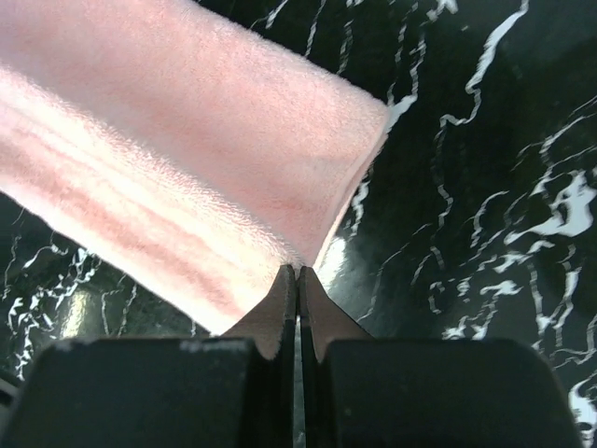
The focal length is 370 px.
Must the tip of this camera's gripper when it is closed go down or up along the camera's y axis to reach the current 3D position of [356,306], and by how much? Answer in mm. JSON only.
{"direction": "down", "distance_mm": 38}

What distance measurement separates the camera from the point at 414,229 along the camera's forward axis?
0.807 ft

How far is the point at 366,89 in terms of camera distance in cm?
23.3

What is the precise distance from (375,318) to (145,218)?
17.4cm

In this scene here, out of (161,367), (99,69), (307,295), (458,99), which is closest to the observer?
(161,367)

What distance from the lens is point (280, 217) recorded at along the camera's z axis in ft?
0.752

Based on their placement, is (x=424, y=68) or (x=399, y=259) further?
(x=399, y=259)

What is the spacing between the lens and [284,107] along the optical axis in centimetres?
23.4

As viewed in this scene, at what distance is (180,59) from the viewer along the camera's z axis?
240mm

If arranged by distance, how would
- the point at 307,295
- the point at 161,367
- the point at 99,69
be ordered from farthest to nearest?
the point at 99,69
the point at 307,295
the point at 161,367

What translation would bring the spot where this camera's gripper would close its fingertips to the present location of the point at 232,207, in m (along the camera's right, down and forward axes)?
(-0.027, -0.028, 0.003)

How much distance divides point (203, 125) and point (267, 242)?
0.130m

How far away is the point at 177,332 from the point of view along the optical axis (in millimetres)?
302

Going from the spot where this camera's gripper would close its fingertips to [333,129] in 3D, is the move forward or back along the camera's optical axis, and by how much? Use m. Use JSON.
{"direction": "forward", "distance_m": 0.082}

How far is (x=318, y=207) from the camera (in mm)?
229

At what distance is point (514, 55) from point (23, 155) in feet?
1.085

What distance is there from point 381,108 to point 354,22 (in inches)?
2.21

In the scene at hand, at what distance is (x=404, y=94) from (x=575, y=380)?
0.224 metres

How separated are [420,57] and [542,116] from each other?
81 mm

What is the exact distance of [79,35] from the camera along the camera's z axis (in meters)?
0.247

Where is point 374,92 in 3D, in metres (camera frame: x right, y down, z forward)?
(0.046, -0.086, 0.233)

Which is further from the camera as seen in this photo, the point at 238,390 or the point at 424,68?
the point at 424,68

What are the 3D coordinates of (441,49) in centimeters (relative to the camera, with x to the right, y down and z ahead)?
(8.5, -10.8, 22.0)

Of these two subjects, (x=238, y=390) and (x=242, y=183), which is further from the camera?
(x=242, y=183)

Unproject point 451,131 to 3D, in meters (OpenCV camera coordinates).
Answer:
(0.094, -0.061, 0.229)

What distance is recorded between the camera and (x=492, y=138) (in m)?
0.225

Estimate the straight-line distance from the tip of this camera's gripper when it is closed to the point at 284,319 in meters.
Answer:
0.058
